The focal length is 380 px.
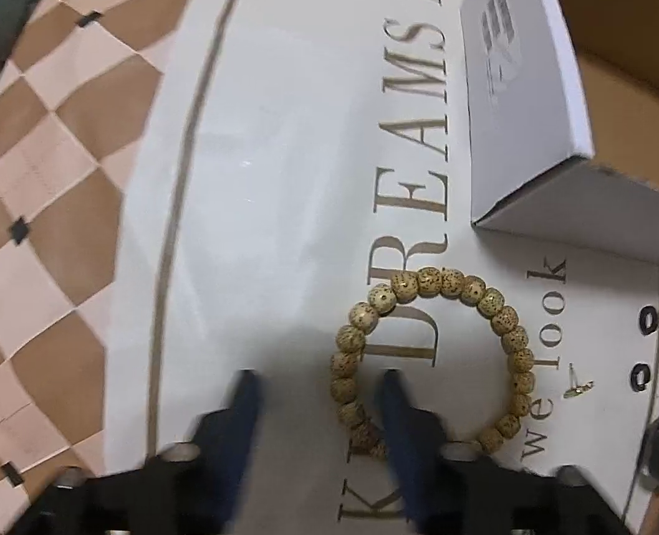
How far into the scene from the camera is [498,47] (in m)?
0.108

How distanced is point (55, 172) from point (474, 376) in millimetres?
195

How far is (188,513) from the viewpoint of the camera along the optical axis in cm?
6.1

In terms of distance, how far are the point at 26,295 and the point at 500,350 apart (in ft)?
0.647

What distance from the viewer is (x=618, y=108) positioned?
0.146 metres

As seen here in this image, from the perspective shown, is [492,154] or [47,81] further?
[47,81]

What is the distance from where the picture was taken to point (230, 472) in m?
0.074

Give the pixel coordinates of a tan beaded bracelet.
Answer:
(433, 349)

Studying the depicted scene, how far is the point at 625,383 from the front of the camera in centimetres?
13.0

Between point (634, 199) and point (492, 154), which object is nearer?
point (634, 199)

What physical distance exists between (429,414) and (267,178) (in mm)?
97

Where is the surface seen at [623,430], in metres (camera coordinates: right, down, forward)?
(0.139, 0.074, 0.127)

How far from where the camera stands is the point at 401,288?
13.2cm

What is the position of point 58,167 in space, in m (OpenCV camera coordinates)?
(-0.120, -0.046, 0.136)

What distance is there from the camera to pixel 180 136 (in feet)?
0.455

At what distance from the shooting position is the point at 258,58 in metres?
0.145

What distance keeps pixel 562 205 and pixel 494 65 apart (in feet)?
0.188
